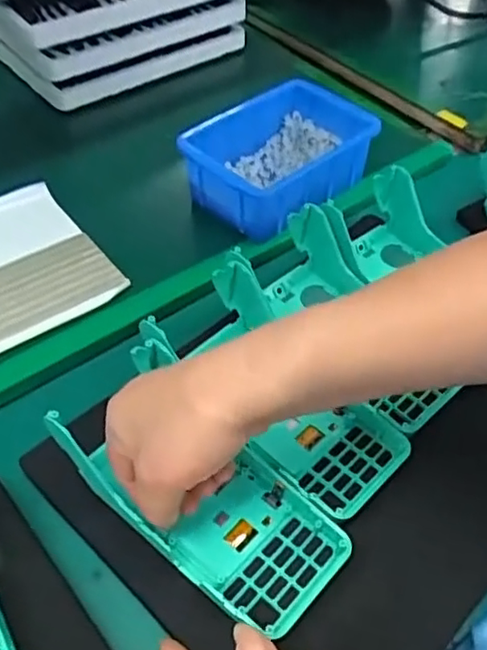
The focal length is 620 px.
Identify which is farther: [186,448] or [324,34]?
[324,34]

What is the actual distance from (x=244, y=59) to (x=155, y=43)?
11.0 centimetres

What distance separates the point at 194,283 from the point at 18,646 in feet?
0.832

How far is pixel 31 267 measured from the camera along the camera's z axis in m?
0.484

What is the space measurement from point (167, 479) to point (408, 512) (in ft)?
0.528

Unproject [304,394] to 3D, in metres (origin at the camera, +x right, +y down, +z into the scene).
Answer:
(0.028, 0.033, 0.282)

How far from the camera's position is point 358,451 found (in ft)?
1.257

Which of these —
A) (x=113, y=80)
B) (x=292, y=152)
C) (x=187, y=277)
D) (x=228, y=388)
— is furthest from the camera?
(x=113, y=80)

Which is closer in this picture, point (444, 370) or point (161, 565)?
point (444, 370)

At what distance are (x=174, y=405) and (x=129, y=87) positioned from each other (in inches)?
18.03

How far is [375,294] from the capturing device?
11.24 inches

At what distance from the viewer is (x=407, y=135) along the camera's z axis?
0.598 metres

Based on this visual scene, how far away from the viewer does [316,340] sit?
27.6 centimetres

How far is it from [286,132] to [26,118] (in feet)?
0.814

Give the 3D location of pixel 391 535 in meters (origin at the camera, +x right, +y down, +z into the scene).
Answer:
(0.088, 0.124, 0.351)

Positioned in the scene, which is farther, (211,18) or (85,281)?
(211,18)

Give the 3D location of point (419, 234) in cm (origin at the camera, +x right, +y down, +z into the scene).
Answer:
(13.9, -6.9, 49.0)

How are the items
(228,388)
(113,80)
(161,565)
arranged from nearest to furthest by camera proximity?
(228,388) < (161,565) < (113,80)

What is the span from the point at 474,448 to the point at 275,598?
0.162m

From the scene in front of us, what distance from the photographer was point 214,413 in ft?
0.919

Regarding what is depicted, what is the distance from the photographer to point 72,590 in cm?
32.9

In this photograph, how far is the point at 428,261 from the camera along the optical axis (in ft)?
0.954

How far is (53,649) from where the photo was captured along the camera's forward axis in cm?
29.8
